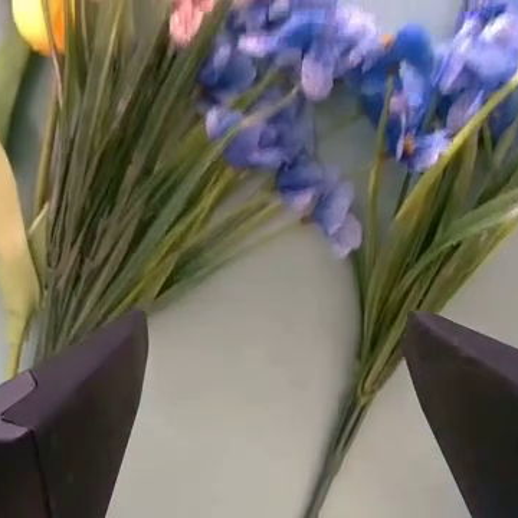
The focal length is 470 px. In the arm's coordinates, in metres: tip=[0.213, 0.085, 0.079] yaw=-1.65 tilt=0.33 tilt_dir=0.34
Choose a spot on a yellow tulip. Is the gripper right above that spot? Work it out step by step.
Yellow tulip: at (33, 28)
Where the gripper would land: (299, 289)
Offset right in the picture ≈ -0.098 m
Offset up in the picture ≈ 0.100 m
Picture right, in the arm's axes = (cos(yaw), sin(yaw)) = (cos(-1.65), sin(-1.65)) = (-0.079, -0.997)
Picture up, in the arm's axes = (-sin(yaw), cos(yaw)) = (0.997, -0.079)
Move = offset right * picture right + offset up * picture up = -0.098 * (-0.079, -0.997) + 0.100 * (0.997, -0.079) = (0.107, 0.090) m
New position = tip + move = (0.213, 0.085) + (0.107, 0.090) = (0.320, 0.175) m
Distance to move = sqrt(0.107^2 + 0.090^2) = 0.140 m
Lined up (within 0.02 m)? 0.140 >= 0.02, so no
